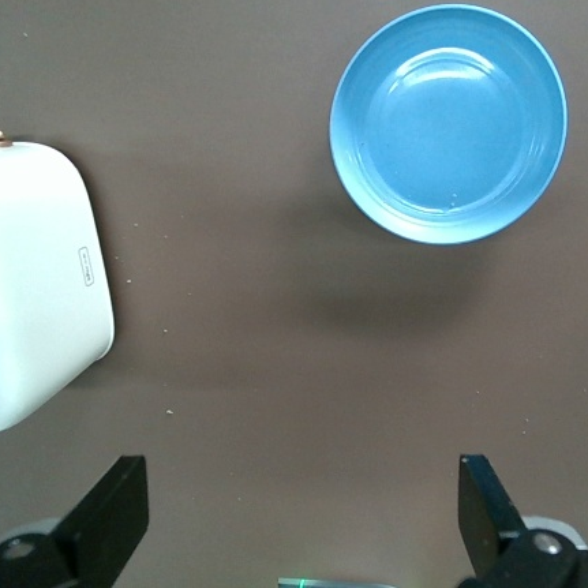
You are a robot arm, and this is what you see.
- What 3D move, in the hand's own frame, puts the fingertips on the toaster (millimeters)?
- 247 millimeters to the left, 35 millimeters up, 239 millimeters forward
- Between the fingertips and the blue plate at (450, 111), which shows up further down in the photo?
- the fingertips
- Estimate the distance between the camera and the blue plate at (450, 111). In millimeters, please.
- about 462 millimeters
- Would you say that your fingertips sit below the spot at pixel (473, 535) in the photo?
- no
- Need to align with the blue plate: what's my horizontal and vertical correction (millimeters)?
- 107 millimeters to the right, 171 millimeters up
